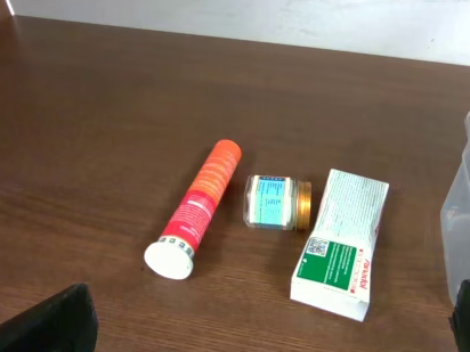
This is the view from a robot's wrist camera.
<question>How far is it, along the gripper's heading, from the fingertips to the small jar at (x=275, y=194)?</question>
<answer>Approximately 176 mm.</answer>
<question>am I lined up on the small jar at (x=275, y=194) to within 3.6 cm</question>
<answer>Nope.</answer>
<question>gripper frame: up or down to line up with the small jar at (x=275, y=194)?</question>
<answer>Down.</answer>
